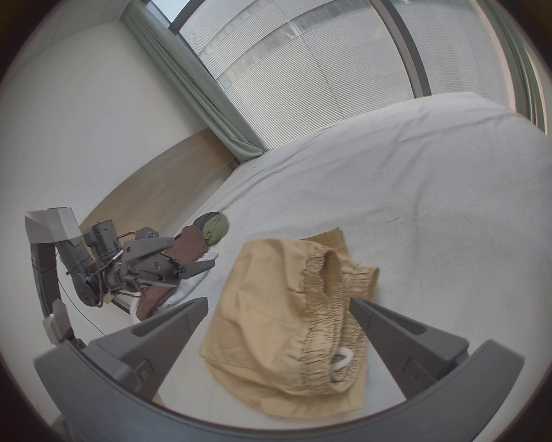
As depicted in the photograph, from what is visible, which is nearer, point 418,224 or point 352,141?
point 418,224

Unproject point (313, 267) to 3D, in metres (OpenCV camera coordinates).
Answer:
(0.046, 0.057, 0.180)

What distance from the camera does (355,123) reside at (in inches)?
26.09

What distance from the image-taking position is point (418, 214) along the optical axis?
18.3cm

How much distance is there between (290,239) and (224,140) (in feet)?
4.048

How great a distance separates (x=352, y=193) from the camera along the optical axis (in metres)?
0.304

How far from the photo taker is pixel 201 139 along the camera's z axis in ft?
3.757

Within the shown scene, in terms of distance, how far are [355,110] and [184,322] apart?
1.314 metres

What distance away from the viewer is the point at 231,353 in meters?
0.158

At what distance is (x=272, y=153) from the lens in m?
1.047

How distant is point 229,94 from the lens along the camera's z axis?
105.5cm

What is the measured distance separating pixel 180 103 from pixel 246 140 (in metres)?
0.734

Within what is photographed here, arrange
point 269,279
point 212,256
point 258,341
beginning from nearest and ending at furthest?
point 258,341
point 269,279
point 212,256

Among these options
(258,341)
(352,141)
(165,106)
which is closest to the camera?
(258,341)

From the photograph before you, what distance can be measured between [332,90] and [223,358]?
1.370m

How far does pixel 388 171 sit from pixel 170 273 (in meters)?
0.475

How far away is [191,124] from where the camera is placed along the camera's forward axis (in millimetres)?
1120

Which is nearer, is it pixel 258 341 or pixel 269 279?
pixel 258 341

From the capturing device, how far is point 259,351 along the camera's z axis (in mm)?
147

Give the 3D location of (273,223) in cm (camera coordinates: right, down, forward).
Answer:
(-0.6, 0.5, 38.9)

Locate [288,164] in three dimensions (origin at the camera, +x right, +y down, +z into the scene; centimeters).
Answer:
(5.8, -25.9, 67.2)

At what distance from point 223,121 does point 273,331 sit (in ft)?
4.641

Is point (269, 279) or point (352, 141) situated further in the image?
point (352, 141)
